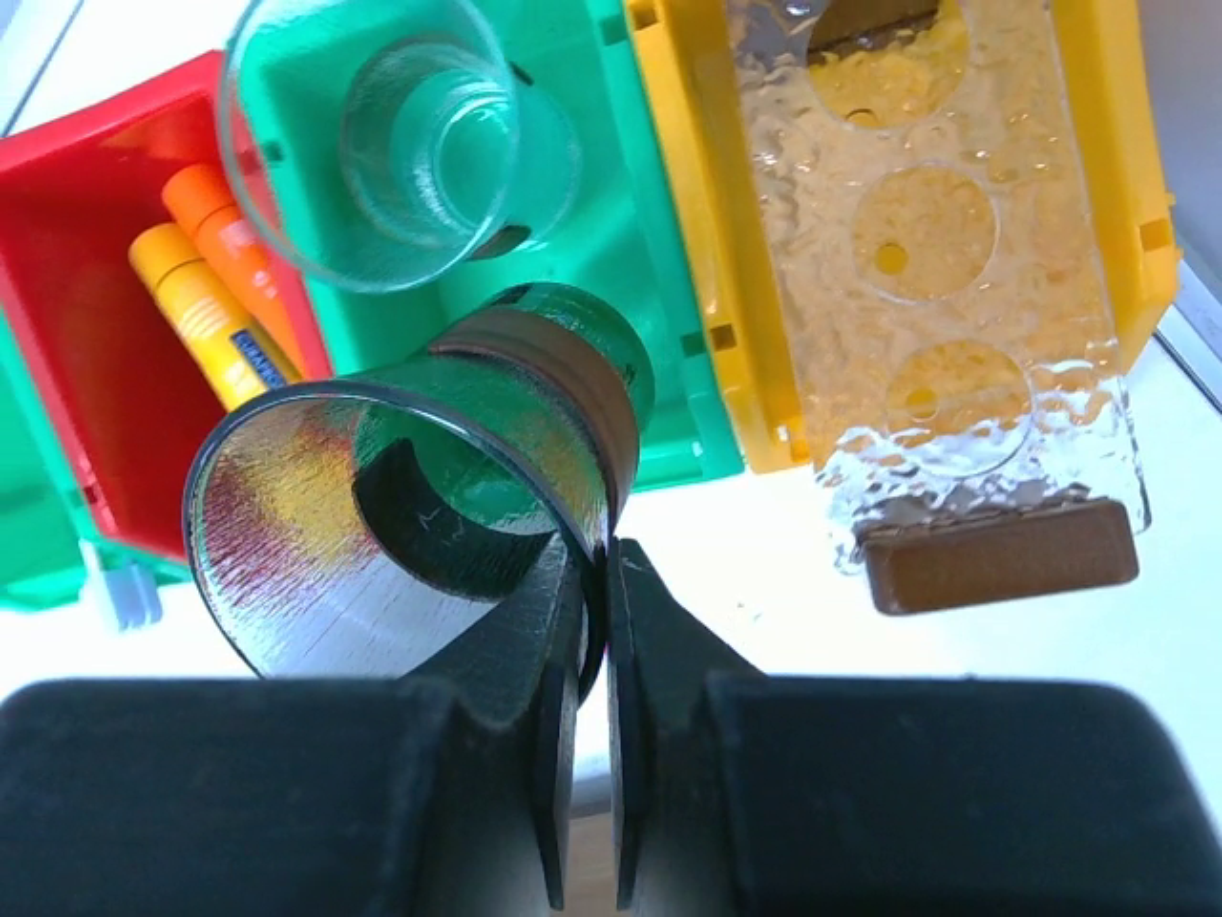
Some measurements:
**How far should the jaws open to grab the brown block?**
0.8in.

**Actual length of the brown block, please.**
2.3in.

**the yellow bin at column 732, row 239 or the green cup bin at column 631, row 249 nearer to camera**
The yellow bin.

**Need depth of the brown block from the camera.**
6.9in.

